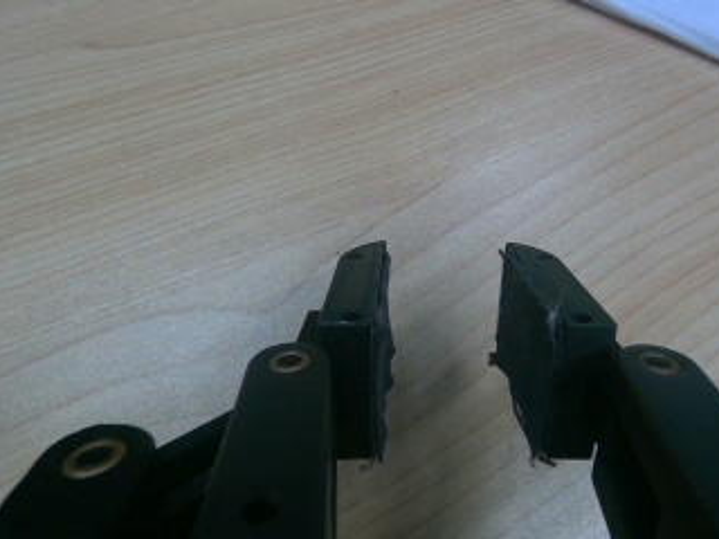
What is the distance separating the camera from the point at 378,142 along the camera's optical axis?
5.80 inches

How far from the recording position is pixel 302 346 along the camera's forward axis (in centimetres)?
7.5

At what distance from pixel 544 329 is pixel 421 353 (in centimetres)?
4.9

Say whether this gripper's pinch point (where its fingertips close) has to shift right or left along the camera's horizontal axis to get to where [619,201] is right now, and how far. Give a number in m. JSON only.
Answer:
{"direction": "right", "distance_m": 0.057}

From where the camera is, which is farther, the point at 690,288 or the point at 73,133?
the point at 73,133

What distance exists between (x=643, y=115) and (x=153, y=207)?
0.15 meters

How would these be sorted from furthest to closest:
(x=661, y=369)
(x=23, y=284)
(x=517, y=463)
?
1. (x=23, y=284)
2. (x=517, y=463)
3. (x=661, y=369)

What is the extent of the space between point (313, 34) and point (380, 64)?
0.086 ft

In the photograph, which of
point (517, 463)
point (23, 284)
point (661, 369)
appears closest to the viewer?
point (661, 369)

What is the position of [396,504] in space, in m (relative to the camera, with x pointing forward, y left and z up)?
(0.107, -0.008, -0.052)

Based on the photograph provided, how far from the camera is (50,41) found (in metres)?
0.17

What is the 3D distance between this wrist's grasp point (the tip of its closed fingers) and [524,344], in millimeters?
30

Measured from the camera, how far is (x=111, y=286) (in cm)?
13.0

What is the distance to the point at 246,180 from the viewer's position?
0.14 meters

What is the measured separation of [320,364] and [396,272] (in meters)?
0.06

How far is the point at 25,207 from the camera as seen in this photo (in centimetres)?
14.0

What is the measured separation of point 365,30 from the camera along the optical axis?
167mm

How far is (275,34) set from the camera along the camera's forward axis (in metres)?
0.17

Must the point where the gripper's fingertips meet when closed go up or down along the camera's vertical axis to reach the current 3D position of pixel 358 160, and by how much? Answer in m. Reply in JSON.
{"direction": "up", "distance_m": 0.040}

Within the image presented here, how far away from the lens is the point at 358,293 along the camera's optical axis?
83mm

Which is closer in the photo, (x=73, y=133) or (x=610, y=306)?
(x=610, y=306)

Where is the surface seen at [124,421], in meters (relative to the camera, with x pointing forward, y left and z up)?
(0.115, 0.053, -0.035)

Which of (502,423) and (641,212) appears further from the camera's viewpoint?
(641,212)

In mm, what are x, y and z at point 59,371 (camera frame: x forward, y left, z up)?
(121, 70, -24)

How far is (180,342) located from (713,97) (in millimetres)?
182

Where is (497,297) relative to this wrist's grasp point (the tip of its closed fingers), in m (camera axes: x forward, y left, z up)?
(0.014, -0.017, 0.000)

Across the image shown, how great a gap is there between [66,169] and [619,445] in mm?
153
